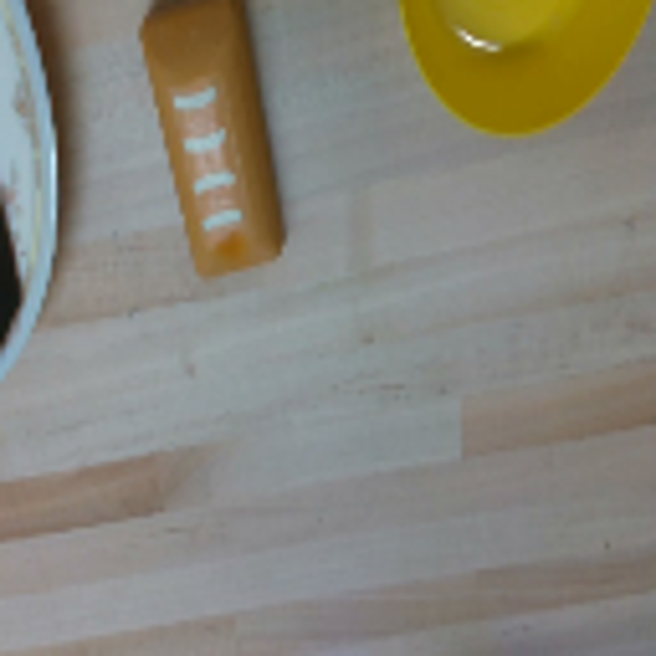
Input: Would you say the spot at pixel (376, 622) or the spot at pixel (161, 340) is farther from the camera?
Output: spot at pixel (376, 622)
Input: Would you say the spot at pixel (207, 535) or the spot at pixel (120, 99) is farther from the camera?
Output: spot at pixel (207, 535)
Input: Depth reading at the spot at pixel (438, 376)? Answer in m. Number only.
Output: 0.378
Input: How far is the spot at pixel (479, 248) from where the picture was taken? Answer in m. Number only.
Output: 0.352
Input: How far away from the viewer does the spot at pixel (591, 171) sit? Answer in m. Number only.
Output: 0.340
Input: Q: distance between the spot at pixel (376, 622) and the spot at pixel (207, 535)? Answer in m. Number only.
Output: 0.125
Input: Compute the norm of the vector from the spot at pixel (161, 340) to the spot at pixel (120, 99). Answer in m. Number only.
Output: 0.102
